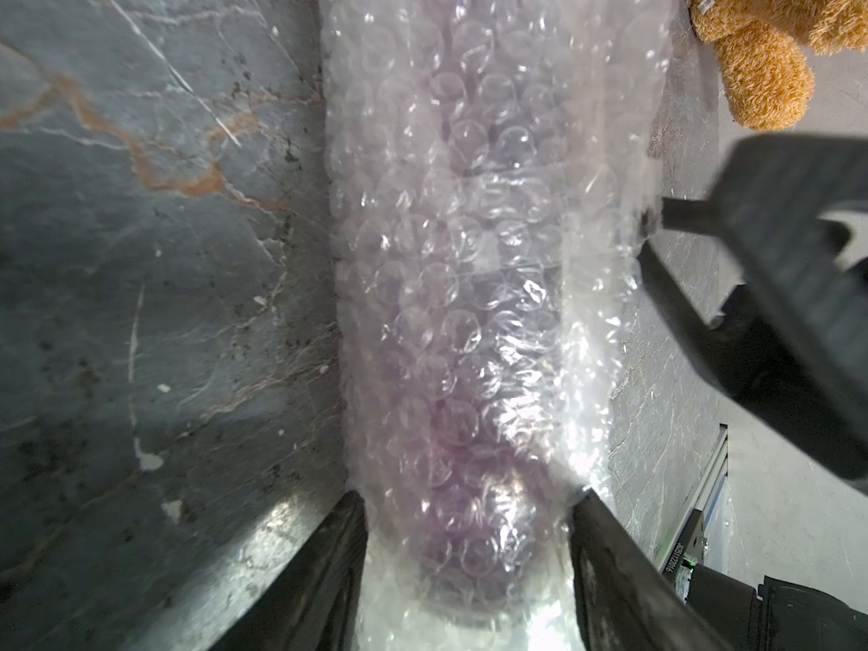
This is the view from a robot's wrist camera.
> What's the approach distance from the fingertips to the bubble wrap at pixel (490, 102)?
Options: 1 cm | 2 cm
2 cm
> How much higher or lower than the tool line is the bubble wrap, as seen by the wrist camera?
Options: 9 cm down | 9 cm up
9 cm up
